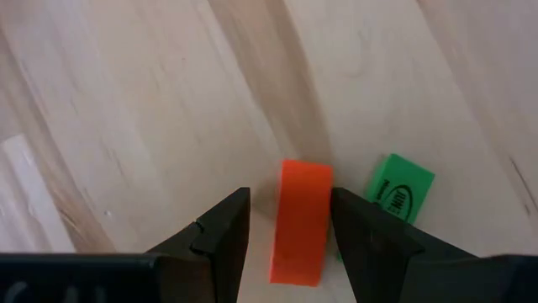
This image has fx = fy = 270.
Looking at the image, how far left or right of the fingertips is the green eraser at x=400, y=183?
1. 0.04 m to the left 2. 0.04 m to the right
2.
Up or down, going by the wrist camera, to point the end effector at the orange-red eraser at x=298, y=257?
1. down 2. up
1.
